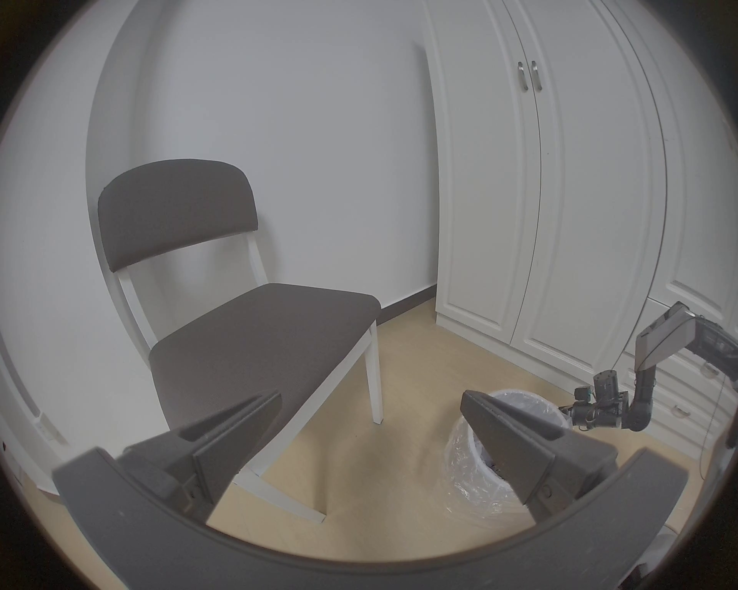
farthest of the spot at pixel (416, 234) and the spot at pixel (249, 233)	The spot at pixel (416, 234).
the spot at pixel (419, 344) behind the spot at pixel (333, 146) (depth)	26.2 cm.
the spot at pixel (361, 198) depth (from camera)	78.1 cm.
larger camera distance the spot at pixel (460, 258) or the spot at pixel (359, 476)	The spot at pixel (460, 258).
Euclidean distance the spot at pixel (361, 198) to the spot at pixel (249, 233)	48.2 cm.
